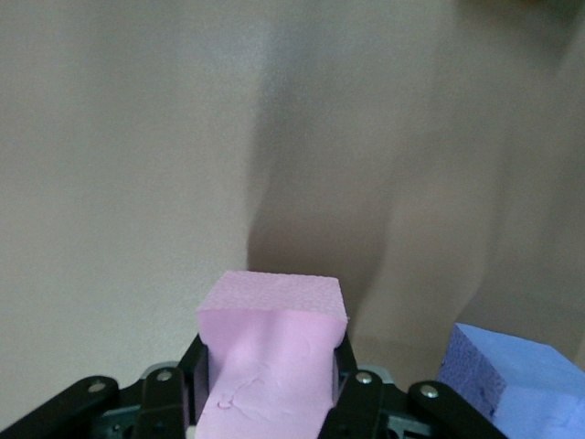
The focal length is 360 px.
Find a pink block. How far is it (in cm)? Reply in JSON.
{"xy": [272, 328], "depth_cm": 13.5}
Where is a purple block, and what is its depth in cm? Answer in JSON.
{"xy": [516, 380], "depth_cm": 16.4}
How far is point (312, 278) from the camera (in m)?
0.180
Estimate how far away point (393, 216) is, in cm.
20.4
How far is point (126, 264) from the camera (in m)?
0.214
